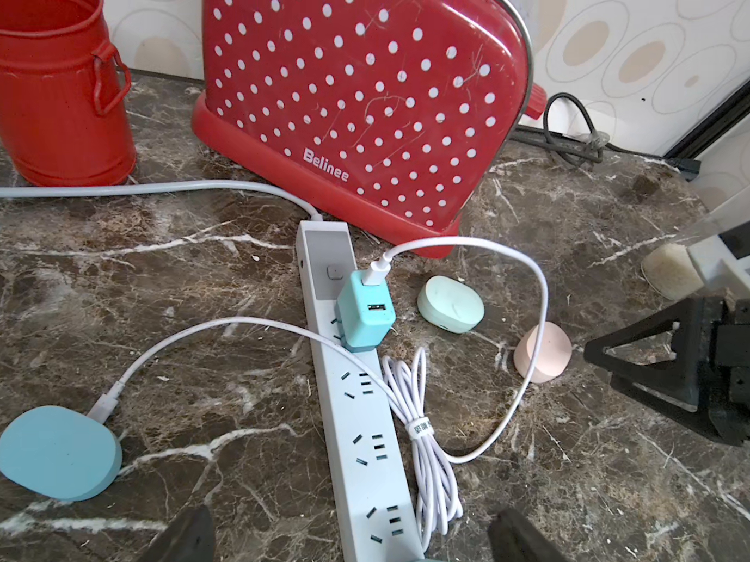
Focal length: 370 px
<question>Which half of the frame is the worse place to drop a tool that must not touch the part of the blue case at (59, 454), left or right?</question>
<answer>Left.</answer>
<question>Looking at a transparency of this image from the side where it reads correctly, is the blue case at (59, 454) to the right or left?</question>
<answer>Left.</answer>
